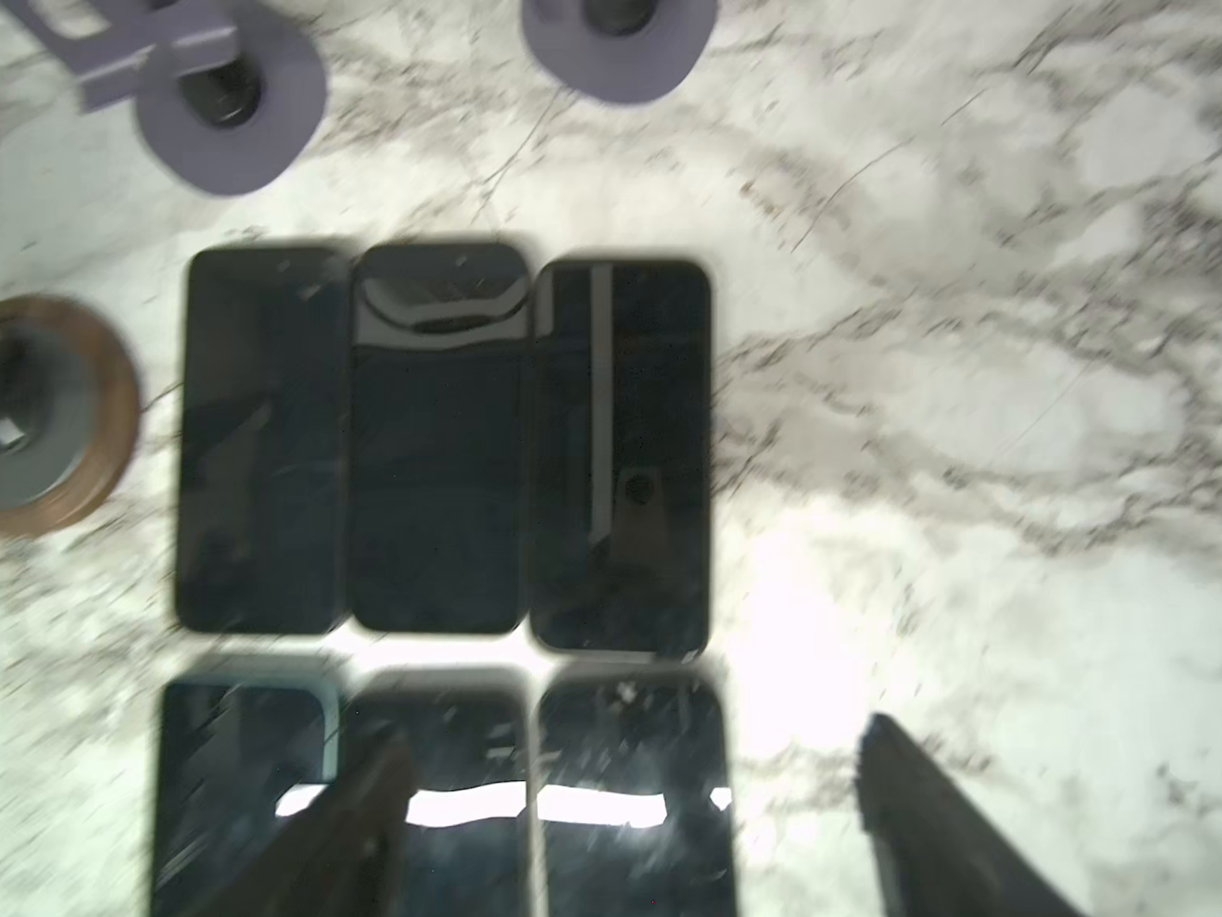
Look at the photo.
Knock the marble at pixel (1046, 545) into the dark phone at pixel (640, 845): which way does the dark phone at pixel (640, 845) go on camera, right or left? Answer in JSON.

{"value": "left"}

If a tool sweeps the black phone at pixel (440, 298) leftward in the camera image, does the black phone at pixel (440, 298) get closer to the marble at pixel (1046, 545)? Answer in JSON.

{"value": "no"}

Between the dark phone at pixel (640, 845) and the black phone at pixel (440, 298), which would max() with key set to pixel x return, the dark phone at pixel (640, 845) or the black phone at pixel (440, 298)? Answer in JSON.

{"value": "the dark phone"}

Cropping in from just one edge, from which edge, bottom or top, would the marble at pixel (1046, 545) survive longer than the dark phone at pixel (640, 845)? Answer in JSON.

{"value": "bottom"}

